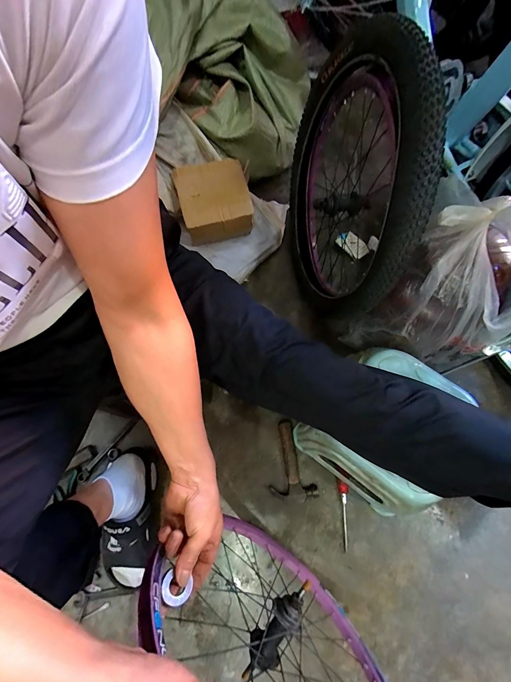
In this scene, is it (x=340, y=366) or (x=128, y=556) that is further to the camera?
(x=128, y=556)

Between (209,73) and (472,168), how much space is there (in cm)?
68.0

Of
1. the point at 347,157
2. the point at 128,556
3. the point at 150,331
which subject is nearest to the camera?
the point at 150,331

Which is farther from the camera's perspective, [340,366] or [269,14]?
[269,14]

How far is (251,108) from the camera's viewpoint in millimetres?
758

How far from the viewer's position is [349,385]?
0.385m

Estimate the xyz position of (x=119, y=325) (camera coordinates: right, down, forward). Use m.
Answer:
(-0.141, -0.015, 0.307)

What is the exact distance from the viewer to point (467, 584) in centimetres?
55.4

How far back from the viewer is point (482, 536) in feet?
1.890

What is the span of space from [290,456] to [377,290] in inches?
16.09

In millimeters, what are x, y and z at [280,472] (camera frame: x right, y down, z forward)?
(59, 308, 659)

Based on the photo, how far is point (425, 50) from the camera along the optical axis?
372mm

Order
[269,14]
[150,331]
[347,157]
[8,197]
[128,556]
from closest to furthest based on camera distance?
[8,197], [150,331], [128,556], [347,157], [269,14]

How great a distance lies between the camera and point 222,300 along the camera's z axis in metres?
0.378

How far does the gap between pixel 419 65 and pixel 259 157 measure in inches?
21.22

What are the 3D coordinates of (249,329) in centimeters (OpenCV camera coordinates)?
(-0.7, -1.4, 38.1)

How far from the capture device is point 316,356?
38.6cm

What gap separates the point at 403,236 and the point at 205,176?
510 mm

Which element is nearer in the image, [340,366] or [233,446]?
[340,366]

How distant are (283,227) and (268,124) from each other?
0.250m

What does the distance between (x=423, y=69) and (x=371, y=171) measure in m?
0.715

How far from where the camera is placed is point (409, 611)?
0.547 m

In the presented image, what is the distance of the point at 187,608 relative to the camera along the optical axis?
58.4cm
